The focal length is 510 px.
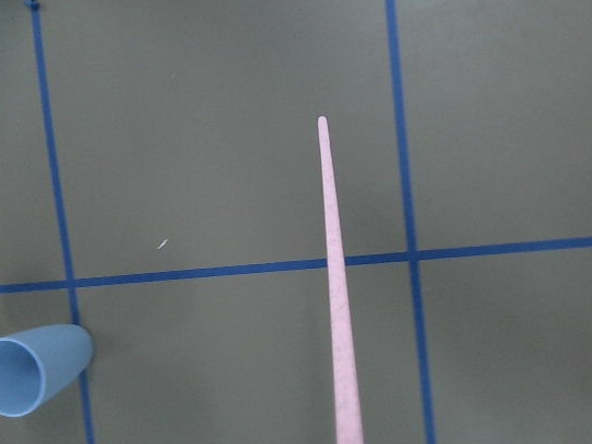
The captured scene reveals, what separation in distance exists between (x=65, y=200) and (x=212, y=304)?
0.21m

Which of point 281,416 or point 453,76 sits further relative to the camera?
point 281,416

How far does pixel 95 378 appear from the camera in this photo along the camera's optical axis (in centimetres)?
60.2

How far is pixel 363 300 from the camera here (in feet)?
1.77

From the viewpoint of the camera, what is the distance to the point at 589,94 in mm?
486

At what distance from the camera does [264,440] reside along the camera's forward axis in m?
0.57

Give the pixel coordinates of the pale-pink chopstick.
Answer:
[337, 312]

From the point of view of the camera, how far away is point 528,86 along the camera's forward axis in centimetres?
49.6

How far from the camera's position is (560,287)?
0.50 meters

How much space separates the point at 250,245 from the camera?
0.56 m

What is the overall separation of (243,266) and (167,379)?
16.2 cm

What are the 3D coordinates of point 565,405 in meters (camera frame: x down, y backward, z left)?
(0.186, -0.507, -0.273)

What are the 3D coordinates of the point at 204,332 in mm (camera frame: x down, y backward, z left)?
(125, -575, 103)

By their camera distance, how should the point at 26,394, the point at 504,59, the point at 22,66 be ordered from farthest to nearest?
the point at 22,66, the point at 26,394, the point at 504,59

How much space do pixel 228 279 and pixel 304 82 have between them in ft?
0.75

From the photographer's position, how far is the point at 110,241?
0.59m

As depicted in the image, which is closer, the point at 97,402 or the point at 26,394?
the point at 26,394

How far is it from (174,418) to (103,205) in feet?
0.85
